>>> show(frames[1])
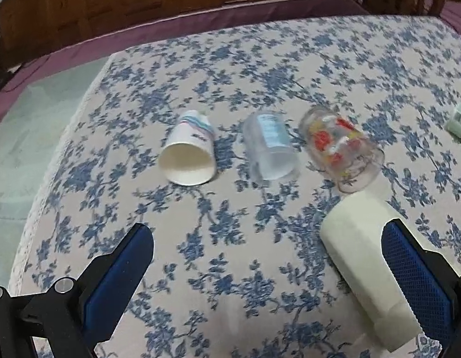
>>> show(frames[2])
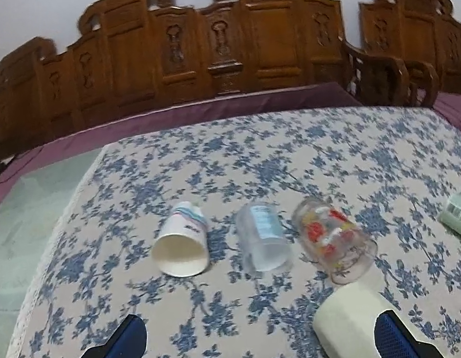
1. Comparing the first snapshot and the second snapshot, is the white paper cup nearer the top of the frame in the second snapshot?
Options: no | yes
no
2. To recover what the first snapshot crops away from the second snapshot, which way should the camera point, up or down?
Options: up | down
up
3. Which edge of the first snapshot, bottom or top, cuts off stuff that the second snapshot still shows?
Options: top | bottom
top
